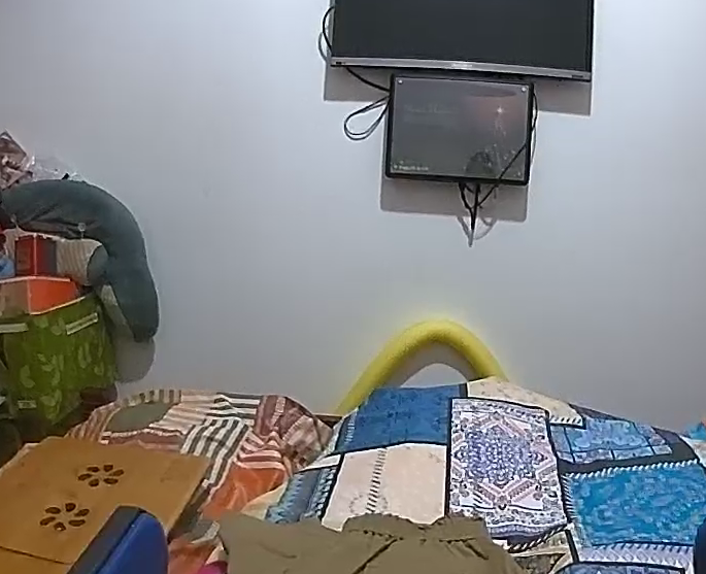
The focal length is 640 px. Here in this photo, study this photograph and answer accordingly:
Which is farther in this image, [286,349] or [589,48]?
[286,349]

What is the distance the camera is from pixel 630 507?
2.498 feet

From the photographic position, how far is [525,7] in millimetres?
1621

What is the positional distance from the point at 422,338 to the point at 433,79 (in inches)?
29.31

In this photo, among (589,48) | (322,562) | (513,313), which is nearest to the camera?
(322,562)

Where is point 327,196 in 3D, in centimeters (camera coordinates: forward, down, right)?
(184.5, -26.5, -7.7)

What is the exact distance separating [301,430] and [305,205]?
2.607ft

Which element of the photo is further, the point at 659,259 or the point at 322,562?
the point at 659,259

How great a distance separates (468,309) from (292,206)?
0.603 m

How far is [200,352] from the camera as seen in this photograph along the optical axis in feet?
6.441

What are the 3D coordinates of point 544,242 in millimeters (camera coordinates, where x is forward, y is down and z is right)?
(1783, -134, 554)

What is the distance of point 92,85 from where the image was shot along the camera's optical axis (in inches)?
74.30

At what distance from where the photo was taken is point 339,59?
1717 millimetres

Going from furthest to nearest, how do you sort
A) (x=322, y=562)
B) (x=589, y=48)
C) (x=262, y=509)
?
(x=589, y=48)
(x=262, y=509)
(x=322, y=562)

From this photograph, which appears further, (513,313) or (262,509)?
(513,313)

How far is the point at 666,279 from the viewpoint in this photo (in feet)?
5.727

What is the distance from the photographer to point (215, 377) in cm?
196.9

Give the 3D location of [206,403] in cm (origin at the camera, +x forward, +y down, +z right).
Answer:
(132.7, 24.5, -31.9)

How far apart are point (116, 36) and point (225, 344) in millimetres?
1068

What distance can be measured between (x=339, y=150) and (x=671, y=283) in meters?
1.072

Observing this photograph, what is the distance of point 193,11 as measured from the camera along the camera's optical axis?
1.816 m

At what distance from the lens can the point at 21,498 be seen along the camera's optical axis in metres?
0.843

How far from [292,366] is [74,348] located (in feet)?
2.181
